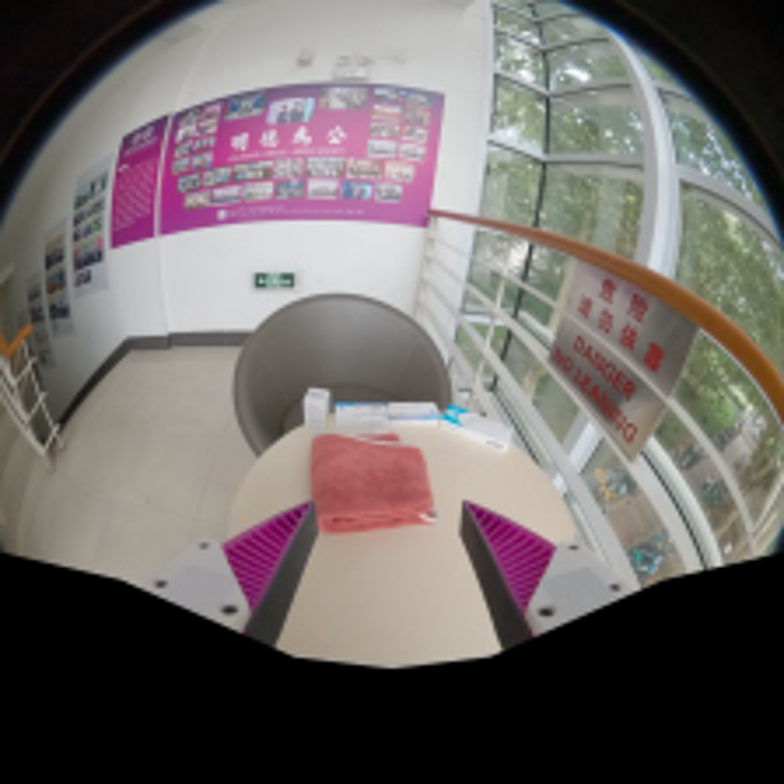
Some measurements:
Operator: Would you mind estimating how wide the pink towel is in millimetres? No need to be exact.
Robot: Close to 178 millimeters.
Operator: distance camera the magenta poster board at (299, 152)
[millimetres] No need to be exact.
Robot: Maybe 1581 millimeters.
